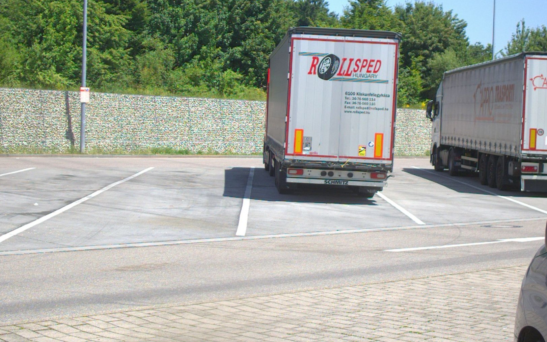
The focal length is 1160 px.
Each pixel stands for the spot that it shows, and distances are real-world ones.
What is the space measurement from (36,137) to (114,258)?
32705 millimetres

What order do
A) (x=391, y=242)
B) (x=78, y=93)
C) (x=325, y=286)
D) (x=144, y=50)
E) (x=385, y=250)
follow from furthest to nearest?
(x=144, y=50) > (x=78, y=93) > (x=391, y=242) > (x=385, y=250) > (x=325, y=286)

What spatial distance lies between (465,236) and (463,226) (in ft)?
9.55

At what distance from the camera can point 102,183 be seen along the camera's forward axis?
29.9 meters

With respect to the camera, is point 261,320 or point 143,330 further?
point 261,320

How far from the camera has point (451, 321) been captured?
30.5ft

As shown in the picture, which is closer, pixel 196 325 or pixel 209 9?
pixel 196 325

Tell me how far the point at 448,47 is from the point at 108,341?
65283 mm

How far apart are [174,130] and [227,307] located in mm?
42751

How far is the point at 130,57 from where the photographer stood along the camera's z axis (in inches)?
2074

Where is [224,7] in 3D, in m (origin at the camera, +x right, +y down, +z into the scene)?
(-2.51, -8.26, 58.67)

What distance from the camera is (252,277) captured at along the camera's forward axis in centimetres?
1287

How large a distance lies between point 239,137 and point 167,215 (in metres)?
32.8

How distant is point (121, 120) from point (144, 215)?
28481 mm

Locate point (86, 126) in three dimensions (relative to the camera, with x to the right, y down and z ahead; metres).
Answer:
(-7.87, -1.86, 48.58)

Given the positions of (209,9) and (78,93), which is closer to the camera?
(78,93)

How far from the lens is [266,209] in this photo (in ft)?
80.1

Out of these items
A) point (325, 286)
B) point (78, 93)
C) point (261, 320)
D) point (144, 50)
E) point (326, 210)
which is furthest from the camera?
point (144, 50)

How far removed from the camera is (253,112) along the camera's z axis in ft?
183

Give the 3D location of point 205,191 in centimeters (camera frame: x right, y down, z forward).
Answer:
(-170, 51, 2869)

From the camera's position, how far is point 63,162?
40.0 metres

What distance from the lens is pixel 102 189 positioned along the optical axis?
27.4m

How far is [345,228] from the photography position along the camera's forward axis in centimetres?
2109
